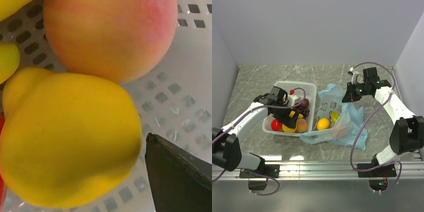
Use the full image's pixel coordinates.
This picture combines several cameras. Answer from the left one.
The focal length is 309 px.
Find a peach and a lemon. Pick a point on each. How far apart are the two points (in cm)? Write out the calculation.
Peach: pixel (109, 9), depth ≈ 14.0 cm
Lemon: pixel (70, 140), depth ≈ 13.4 cm
Difference across the image ≈ 6.1 cm
Depth difference = 14.0 - 13.4 = 0.6 cm
Distance = √(difference across the image² + depth difference²) = √(6.1² + 0.6²) = 6.1 cm
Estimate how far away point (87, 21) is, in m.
0.142
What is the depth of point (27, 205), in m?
0.198
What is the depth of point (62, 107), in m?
0.137
